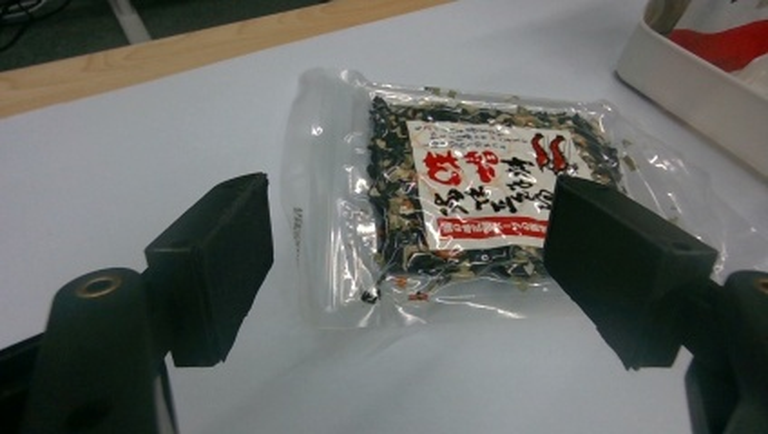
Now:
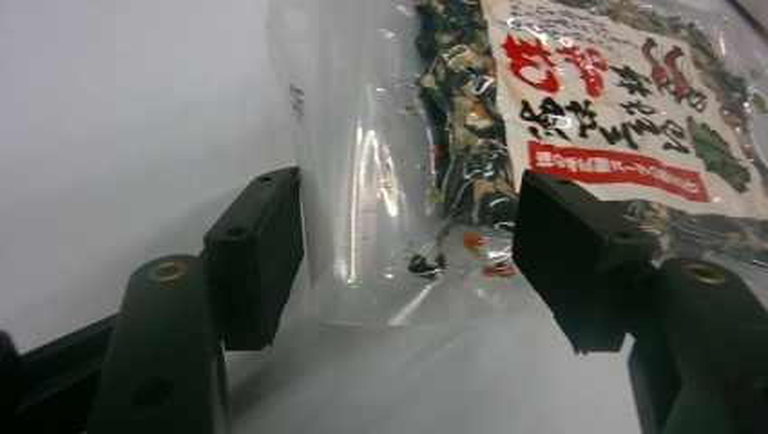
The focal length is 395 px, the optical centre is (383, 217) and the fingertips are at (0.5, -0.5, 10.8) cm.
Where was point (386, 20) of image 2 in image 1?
[348, 159]
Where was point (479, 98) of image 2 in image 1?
[407, 196]
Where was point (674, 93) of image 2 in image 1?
[553, 169]
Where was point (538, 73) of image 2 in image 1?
[447, 174]
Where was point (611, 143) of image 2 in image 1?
[496, 211]
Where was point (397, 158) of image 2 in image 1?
[355, 240]
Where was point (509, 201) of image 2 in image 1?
[426, 255]
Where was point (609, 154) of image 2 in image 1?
[492, 219]
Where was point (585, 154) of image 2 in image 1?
[476, 221]
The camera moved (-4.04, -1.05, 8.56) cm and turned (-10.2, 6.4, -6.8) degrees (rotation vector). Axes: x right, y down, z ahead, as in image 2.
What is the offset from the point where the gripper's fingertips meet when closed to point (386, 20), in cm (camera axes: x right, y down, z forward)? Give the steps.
Match in image 1: (348, 159)
Lens distortion: small
Without the rotation = (348, 159) rotated by (10.2, -6.4, 6.8) degrees = (312, 76)
Disparity in x = 312 - 386 = -74 px
Pixels from centre = 312 - 383 = -71 px
Depth = (focal length * move right - pixels from centre * move ahead) / disparity = (395 * (-4.04) - (-71) * 8.56) / (-74) = (-1595.8 - (-607.76)) / (-74) = -988.04 / (-74) = 13.4 cm
Right of the camera = (x - centre x) * depth / focal length = (386 - 383) * 13.4 / 395 = 0.1 cm
Down from the camera = (y - centre y) * depth / focal length = (20 - 217) * 13.4 / 395 = -6.7 cm
Offset = (right, down, depth) - fingertips = (0.1, -6.7, 13.4) - (0.5, -0.5, 10.8) = (-0.4, -6.2, 2.6) cm
Between the fingers? no
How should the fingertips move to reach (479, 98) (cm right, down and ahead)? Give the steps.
Match in image 1: (407, 196)
Lens distortion: small
Without the rotation = (407, 196) rotated by (10.2, -6.4, 6.8) degrees = (369, 125)
Disparity in x = 369 - 479 = -110 px
Pixels from centre = 369 - 383 = -14 px
Depth = (focal length * move right - pixels from centre * move ahead) / disparity = (395 * (-4.04) - (-14) * 8.56) / (-110) = (-1595.8 - (-119.84)) / (-110) = -1475.96 / (-110) = 13.4 cm
Right of the camera = (x - centre x) * depth / focal length = (479 - 383) * 13.4 / 395 = 3.3 cm
Down from the camera = (y - centre y) * depth / focal length = (98 - 217) * 13.4 / 395 = -4.0 cm
Offset = (right, down, depth) - fingertips = (3.3, -4.0, 13.4) - (0.5, -0.5, 10.8) = (2.8, -3.5, 2.6) cm
Between the fingers? no
